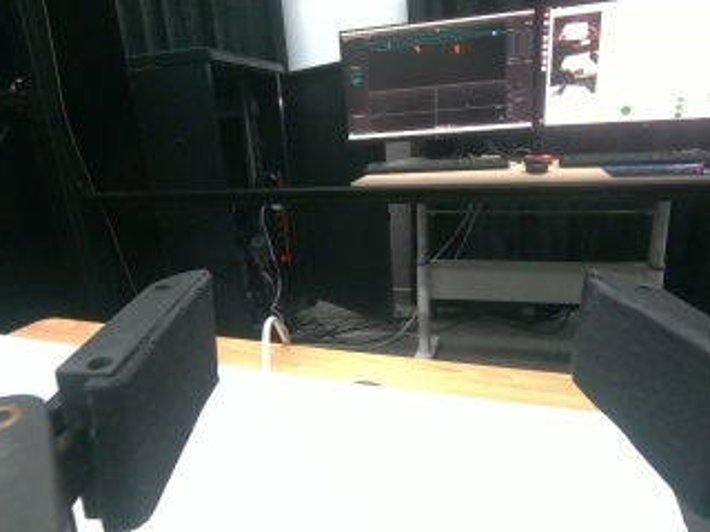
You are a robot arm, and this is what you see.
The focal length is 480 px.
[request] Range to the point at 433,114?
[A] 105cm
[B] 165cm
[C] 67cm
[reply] [B]
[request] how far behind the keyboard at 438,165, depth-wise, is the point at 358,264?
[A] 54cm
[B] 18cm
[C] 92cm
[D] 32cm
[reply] [A]
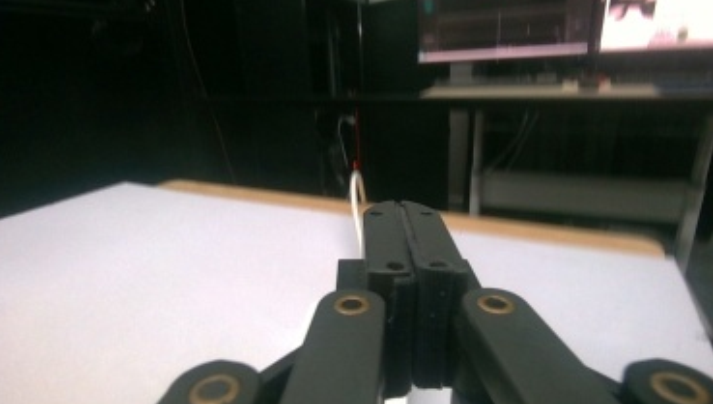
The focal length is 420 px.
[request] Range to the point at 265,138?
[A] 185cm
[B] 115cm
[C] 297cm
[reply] [A]
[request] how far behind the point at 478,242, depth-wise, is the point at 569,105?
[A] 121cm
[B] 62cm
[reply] [B]
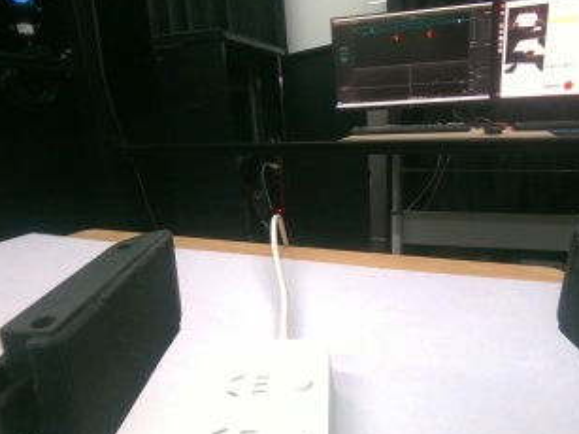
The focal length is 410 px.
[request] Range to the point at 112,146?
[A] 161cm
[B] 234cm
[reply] [A]
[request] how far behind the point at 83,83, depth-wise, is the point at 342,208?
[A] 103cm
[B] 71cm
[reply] [B]
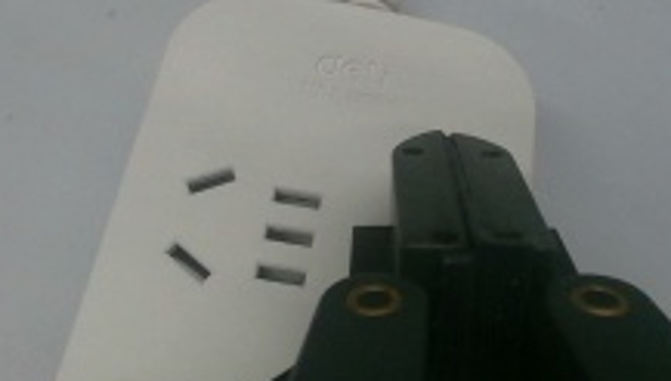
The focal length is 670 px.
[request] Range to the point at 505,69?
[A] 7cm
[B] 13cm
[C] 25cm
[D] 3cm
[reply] [B]
